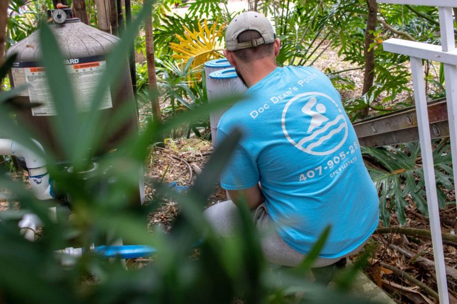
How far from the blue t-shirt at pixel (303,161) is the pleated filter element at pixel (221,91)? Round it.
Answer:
89 cm
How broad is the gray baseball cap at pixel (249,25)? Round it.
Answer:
18 cm
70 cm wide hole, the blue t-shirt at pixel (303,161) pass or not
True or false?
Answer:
true
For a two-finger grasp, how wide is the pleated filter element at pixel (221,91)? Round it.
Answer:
17 cm
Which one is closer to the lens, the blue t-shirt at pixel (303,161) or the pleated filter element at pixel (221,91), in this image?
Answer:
the blue t-shirt
